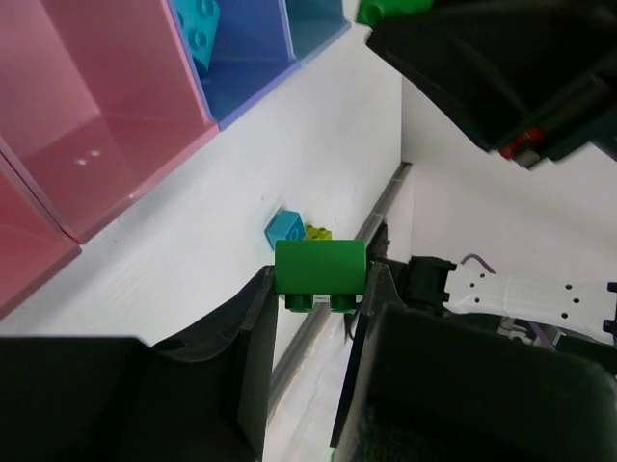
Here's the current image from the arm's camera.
What's the straight distance from the spot at pixel (239,45) over to the dark green brick near (319,267)? A rough figure will do. -> Around 0.15 m.
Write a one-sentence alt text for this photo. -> A black gripper holds a green toy brick above a white surface, with colourful open bins at the upper left.
Please report the distance between the lens and the spot at pixel (306,225). A rough figure will do. -> Around 0.42 m.
depth of the spot at pixel (93,98)
A rough figure will do. -> Around 0.18 m.
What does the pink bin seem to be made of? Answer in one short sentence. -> It seems to be made of smooth, shiny plastic.
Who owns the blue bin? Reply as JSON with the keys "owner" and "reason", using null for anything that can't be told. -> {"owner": null, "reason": "The photo doesn't show who owns the blue bin."}
How far does the dark green brick near (319,267) lie from the point of view of this shot? A rough figure will do. -> Around 0.13 m.
